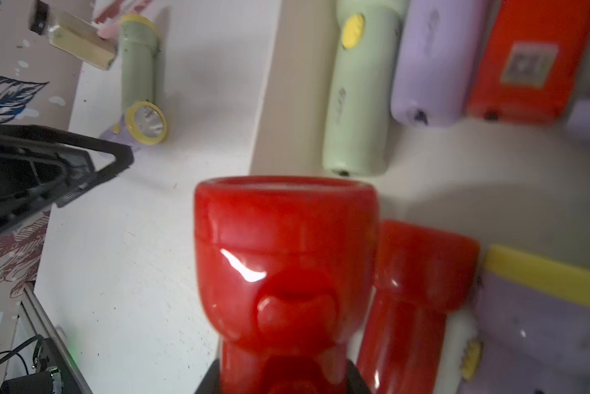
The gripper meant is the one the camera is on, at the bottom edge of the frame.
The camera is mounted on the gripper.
Is the red flashlight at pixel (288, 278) inside 3.1 cm of the manipulator's finger tips? Write 1 for yes and 0 for no.
0
